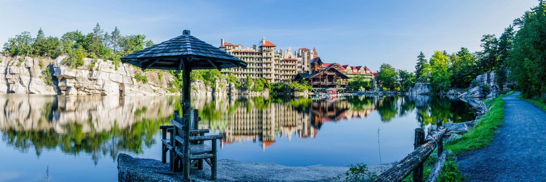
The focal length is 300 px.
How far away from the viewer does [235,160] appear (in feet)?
39.7

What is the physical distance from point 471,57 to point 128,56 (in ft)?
295

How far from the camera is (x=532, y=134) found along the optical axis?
10.5 meters

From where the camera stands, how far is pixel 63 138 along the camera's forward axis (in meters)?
15.8

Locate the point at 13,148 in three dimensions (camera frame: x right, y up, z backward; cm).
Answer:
(-1152, -256, -1340)

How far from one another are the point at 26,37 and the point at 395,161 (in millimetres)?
95228

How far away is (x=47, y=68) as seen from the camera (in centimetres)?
6944

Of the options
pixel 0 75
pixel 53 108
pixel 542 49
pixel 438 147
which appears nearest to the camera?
pixel 438 147

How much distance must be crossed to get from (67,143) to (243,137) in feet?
29.2

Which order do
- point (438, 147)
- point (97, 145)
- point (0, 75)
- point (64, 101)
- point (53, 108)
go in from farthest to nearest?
point (0, 75) → point (64, 101) → point (53, 108) → point (97, 145) → point (438, 147)

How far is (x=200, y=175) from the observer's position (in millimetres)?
8039

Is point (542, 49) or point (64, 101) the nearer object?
point (542, 49)

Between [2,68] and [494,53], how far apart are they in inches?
4154

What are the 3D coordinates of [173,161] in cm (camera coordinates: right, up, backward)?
(-277, -198, -841)

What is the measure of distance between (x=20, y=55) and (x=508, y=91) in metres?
103

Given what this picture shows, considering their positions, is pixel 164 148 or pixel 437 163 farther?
pixel 164 148

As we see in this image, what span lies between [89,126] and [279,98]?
156 feet

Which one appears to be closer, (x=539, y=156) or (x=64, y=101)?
(x=539, y=156)

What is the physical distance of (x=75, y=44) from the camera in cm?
7662

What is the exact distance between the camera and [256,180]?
8.45m

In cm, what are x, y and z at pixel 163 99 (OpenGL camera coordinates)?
(-2187, -160, -6022)

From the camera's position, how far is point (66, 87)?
67.7 m

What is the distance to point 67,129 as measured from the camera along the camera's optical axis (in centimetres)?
1867
